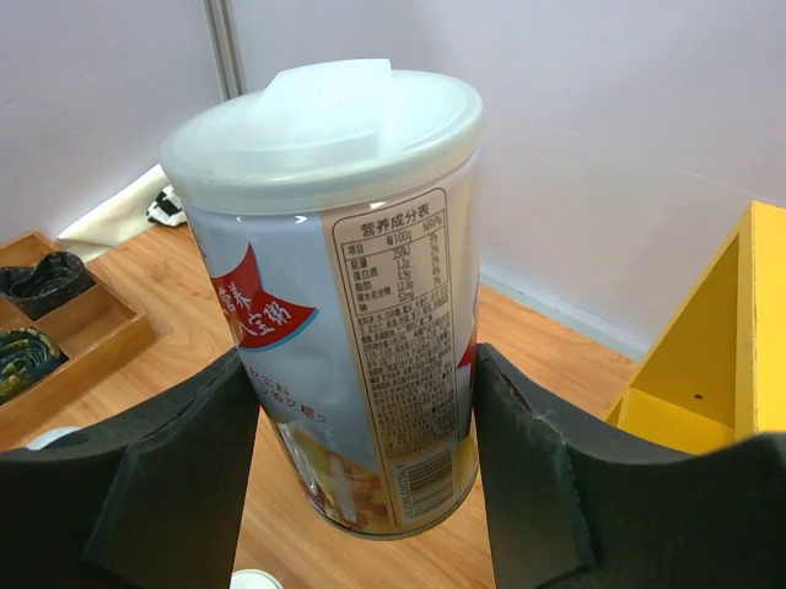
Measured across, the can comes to six centimetres.
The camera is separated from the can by nine centimetres.
